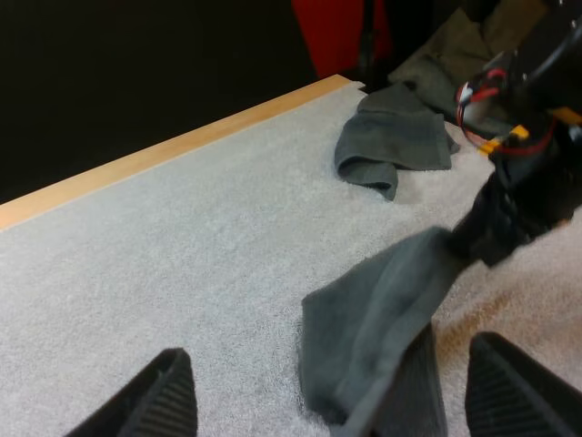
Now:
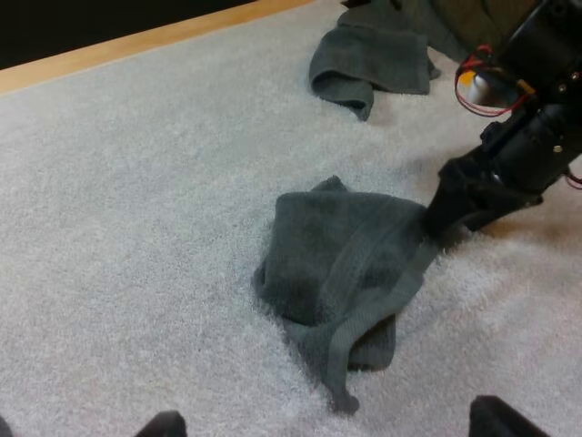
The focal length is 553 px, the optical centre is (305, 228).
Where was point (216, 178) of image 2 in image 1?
[255, 270]
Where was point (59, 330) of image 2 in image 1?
out of view
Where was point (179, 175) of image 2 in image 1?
[220, 270]
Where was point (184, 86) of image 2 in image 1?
[219, 184]
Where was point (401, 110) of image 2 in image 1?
[425, 187]
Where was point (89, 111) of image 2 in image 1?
[135, 216]
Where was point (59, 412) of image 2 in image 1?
out of view
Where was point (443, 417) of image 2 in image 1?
out of view
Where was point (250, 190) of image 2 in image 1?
[288, 279]
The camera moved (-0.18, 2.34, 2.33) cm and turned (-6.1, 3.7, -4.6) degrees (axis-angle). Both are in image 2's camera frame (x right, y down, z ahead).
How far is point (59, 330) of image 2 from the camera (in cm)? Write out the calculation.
Same point in image 1: out of view, so can't triangulate
Estimated depth ≈ 39.3 cm
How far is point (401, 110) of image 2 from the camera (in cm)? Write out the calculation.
Same point in image 1: (425, 187)
Lens distortion: small
With the camera's turn undone = (425, 187) rotated by (6.1, -3.7, 4.6) degrees = (395, 136)
Disparity in y = 136 - 110 = 26 px
Pixels from centre = 136 - 228 = -92 px
Depth = (focal length * move down - pixels from centre * move ahead) / disparity = (553 * 2.34 - (-92) * 2.33) / 26 = (1294.02 - (-214.36)) / 26 = 1508.38 / 26 = 58.0 cm
